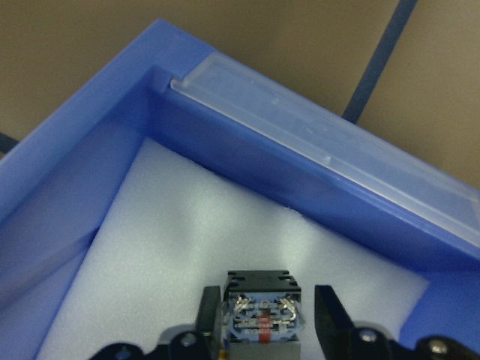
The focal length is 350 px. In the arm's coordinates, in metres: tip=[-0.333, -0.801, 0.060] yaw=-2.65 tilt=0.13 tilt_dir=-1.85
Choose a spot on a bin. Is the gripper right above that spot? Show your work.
Bin: pixel (362, 187)
Spot straight below the gripper: (267, 305)
Gap right in the picture ≈ 0.040 m
Gap up in the picture ≈ 0.054 m
Picture right, in the arm's axes = (cos(yaw), sin(yaw)) = (cos(-2.65), sin(-2.65)) = (-0.882, -0.472)
Picture up, in the arm's axes = (-sin(yaw), cos(yaw)) = (0.472, -0.882)
Move = gap right * picture right + gap up * picture up = 0.040 * (-0.882, -0.472) + 0.054 * (0.472, -0.882) = (-0.010, -0.067) m
New position = tip + move = (-0.333, -0.801) + (-0.010, -0.067) = (-0.343, -0.868) m
Length of the move = sqrt((-0.010)^2 + (-0.067)^2) = 0.068 m
Lined up (within 0.02 m)? 0.068 >= 0.02, so no
